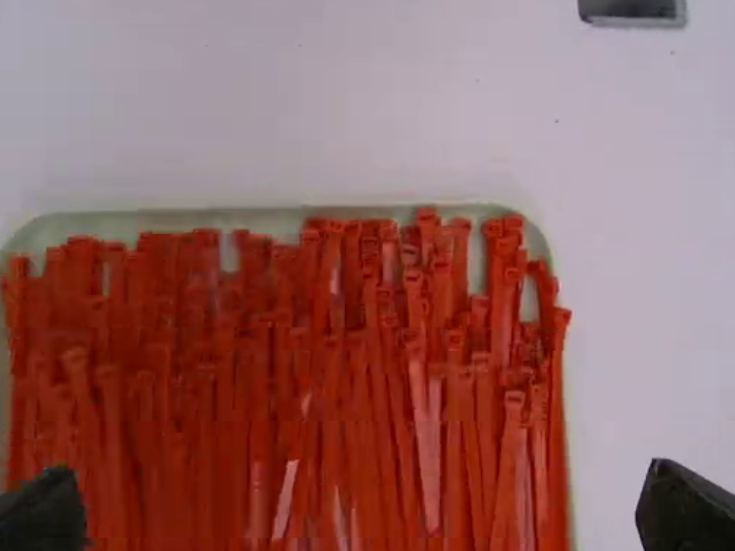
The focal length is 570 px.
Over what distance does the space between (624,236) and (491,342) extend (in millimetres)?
102

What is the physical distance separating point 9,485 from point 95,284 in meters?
0.09

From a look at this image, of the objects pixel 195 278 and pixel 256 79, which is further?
pixel 256 79

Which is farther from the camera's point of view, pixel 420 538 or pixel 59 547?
pixel 420 538

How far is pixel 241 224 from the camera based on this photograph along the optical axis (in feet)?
0.90

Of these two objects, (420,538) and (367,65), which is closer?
(420,538)

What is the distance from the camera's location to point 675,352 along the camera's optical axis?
0.30 m

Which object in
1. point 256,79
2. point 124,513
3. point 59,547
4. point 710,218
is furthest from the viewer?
point 710,218

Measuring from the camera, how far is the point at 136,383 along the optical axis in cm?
24.8

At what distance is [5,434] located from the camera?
0.795 ft

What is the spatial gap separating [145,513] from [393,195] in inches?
7.41

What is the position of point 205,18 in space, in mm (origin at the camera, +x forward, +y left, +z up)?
(293, 83, 132)

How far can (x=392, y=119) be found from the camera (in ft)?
0.98

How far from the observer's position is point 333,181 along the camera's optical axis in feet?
0.95

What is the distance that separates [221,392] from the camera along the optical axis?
0.25 metres

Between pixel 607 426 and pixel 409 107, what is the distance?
195 millimetres

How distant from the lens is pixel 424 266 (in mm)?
276

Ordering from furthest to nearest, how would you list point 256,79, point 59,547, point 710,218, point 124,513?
point 710,218, point 256,79, point 124,513, point 59,547

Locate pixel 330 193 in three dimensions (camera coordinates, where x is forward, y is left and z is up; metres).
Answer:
(0.289, 0.018, 0.041)

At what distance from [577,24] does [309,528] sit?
0.30 meters

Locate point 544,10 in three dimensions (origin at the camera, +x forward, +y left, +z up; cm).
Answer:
(32.3, -10.0, 14.9)

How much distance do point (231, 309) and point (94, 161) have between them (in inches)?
3.96

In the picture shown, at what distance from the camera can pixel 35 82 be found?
0.28 m
